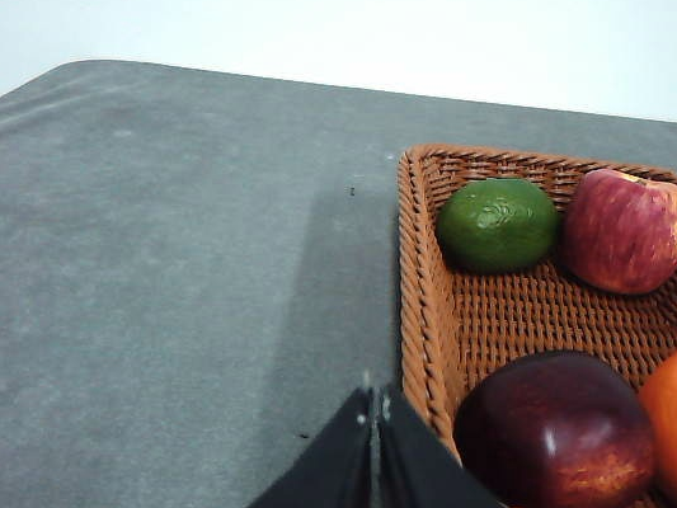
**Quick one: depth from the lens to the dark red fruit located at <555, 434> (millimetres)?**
Depth: 185 mm.

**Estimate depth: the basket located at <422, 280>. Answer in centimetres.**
Roughly 25.4 cm.

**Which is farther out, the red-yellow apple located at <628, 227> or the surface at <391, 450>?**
The red-yellow apple located at <628, 227>, by depth.

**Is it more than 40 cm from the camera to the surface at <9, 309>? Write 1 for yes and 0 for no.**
0

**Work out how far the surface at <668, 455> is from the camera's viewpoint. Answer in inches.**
Approximately 8.0 in.

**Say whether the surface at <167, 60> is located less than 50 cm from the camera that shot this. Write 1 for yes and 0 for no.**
0

